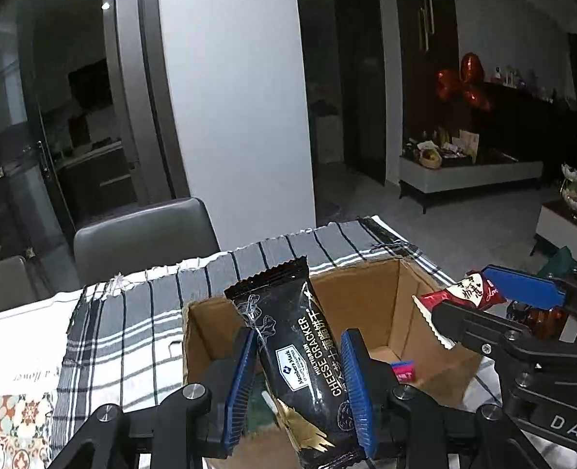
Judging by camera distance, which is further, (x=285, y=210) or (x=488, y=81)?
(x=488, y=81)

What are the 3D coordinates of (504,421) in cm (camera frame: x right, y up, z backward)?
(5.8, -4.9, -5.2)

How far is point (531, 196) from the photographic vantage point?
245.7 cm

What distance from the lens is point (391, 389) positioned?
0.074m

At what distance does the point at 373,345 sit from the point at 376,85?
274.8 cm

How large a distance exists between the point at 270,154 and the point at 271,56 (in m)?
0.460

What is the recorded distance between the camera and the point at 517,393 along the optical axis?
0.066 metres

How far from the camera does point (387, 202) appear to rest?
8.106 ft

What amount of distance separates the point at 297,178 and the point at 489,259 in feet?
4.487

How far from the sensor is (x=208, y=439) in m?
0.062

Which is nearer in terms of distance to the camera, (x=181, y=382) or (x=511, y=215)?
(x=181, y=382)

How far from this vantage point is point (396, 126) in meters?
2.387

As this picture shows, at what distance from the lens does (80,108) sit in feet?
8.555

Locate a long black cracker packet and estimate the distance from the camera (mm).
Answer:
(297, 367), 108 mm

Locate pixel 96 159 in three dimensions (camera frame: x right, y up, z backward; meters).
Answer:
(-2.085, 0.860, -2.689)

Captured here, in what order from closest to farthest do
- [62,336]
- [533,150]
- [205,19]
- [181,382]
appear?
[181,382] < [62,336] < [205,19] < [533,150]

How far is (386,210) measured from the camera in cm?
235.5

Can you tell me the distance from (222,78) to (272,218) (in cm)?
72.9
